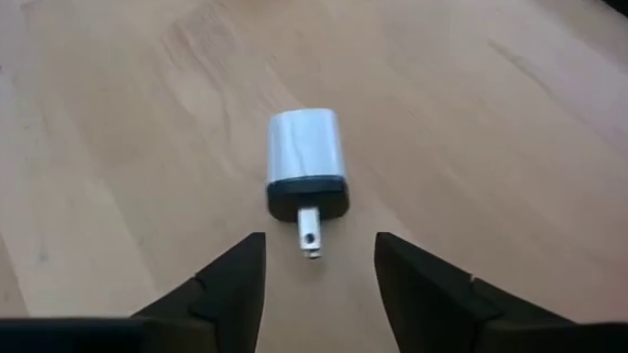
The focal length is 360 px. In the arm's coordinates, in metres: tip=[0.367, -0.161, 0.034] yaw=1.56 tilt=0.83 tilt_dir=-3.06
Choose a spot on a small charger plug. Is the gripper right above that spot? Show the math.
Small charger plug: pixel (307, 188)
Where the gripper would land: (320, 271)
Offset right in the picture ≈ -0.003 m
Offset up in the picture ≈ 0.020 m
Picture right, in the arm's axes = (cos(yaw), sin(yaw)) = (cos(1.56), sin(1.56)) = (0.011, 1.000)
Picture up, in the arm's axes = (-sin(yaw), cos(yaw)) = (-1.000, 0.011)
Move = offset right × picture right + offset up × picture up = -0.003 × (0.011, 1.000) + 0.020 × (-1.000, 0.011) = (-0.020, -0.003) m
Target = tip + move = (0.367, -0.161) + (-0.020, -0.003) = (0.347, -0.164) m
Distance to move = √((-0.020)² + (-0.003)²) = 0.02022 m
Lined up (within 0.02 m)? 0.02022 ≥ 0.02, so no
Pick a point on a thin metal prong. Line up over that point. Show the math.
Thin metal prong: pixel (309, 218)
Where the gripper would land: (320, 271)
Offset right in the picture ≈ -0.003 m
Offset up in the picture ≈ 0.013 m
Picture right, in the arm's axes = (cos(yaw), sin(yaw)) = (cos(1.56), sin(1.56)) = (0.011, 1.000)
Picture up, in the arm's axes = (-sin(yaw), cos(yaw)) = (-1.000, 0.011)
Move = offset right × picture right + offset up × picture up = -0.003 × (0.011, 1.000) + 0.013 × (-1.000, 0.011) = (-0.013, -0.003) m
Target = tip + move = (0.367, -0.161) + (-0.013, -0.003) = (0.354, -0.164) m
Distance to move = √((-0.013)² + (-0.003)²) = 0.013 m
Lined up before the move (within 0.02 m)? 0.013 < 0.02, so yes
